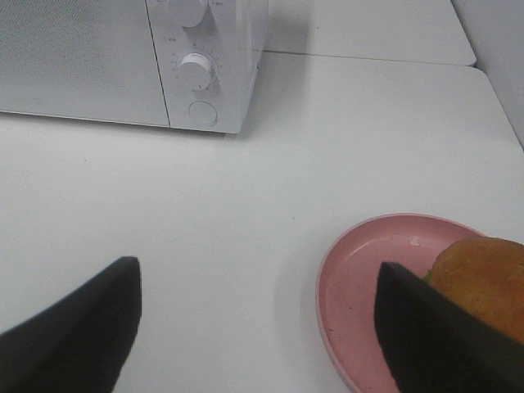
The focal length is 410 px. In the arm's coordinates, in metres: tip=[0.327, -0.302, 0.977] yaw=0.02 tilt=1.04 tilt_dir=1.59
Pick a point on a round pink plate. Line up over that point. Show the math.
Round pink plate: at (361, 269)
Going straight down, the gripper lands: below the picture
Gap right in the picture ≈ 0.099 m
Gap up in the picture ≈ 0.138 m
Picture right, in the arm's axes = (cos(yaw), sin(yaw)) = (cos(0.02), sin(0.02)) = (1.000, 0.020)
Picture up, in the arm's axes = (-sin(yaw), cos(yaw)) = (-0.020, 1.000)
Move = gap right × picture right + gap up × picture up = 0.099 × (1.000, 0.020) + 0.138 × (-0.020, 1.000) = (0.096, 0.140) m
Goal = tip + move = (0.327, -0.302) + (0.096, 0.140) = (0.423, -0.162) m
Distance to move = √(0.096² + 0.140²) = 0.170 m
Lined up before moving (within 0.02 m)? 0.170 ≥ 0.02, so no
